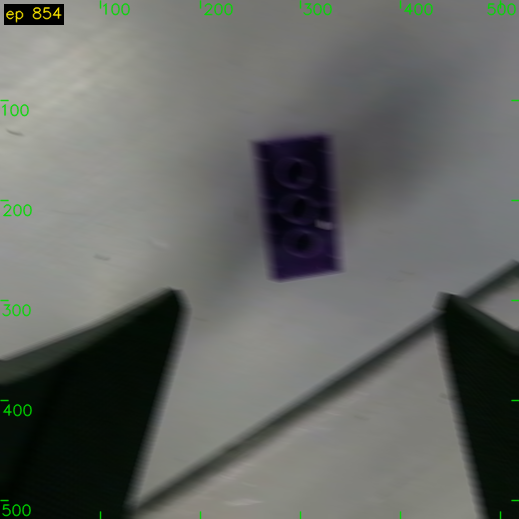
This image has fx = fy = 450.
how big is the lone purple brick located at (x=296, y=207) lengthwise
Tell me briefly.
59 millimetres, roughly.
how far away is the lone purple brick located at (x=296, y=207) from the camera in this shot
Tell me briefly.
187 millimetres from the camera.
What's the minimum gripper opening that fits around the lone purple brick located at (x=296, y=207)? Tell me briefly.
Approximately 29 millimetres.
